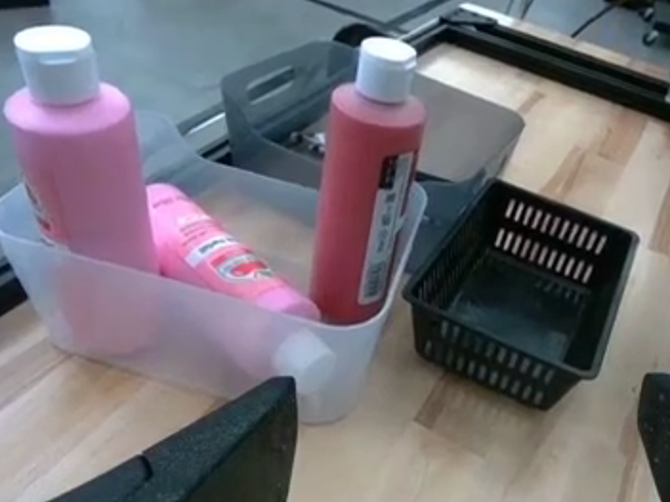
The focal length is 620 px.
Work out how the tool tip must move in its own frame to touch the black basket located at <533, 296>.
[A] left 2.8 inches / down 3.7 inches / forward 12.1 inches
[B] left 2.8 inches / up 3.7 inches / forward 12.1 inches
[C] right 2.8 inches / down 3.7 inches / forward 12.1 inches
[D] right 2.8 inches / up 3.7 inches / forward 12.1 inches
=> C
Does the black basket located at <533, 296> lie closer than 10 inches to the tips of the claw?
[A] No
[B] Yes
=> A
